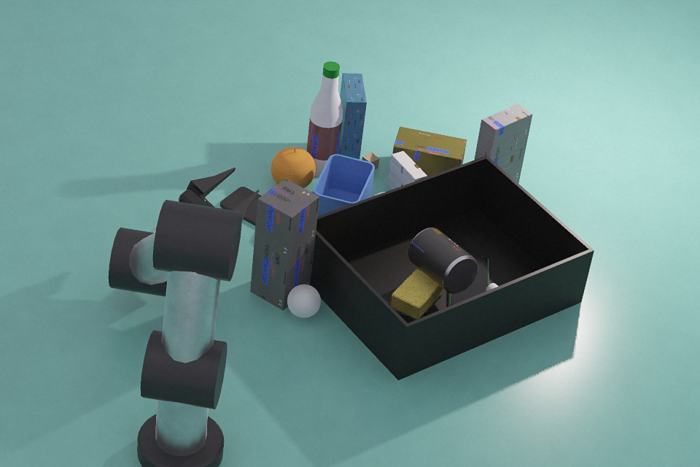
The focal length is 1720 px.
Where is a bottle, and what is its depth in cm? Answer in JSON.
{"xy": [325, 119], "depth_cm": 313.9}
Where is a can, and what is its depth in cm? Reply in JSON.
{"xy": [442, 260], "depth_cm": 290.8}
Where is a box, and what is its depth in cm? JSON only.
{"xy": [505, 139], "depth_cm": 313.6}
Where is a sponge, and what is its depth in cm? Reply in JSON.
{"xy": [415, 295], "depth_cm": 293.4}
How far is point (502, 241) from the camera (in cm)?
312.4
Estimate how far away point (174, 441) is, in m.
2.58
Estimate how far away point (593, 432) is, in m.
2.78
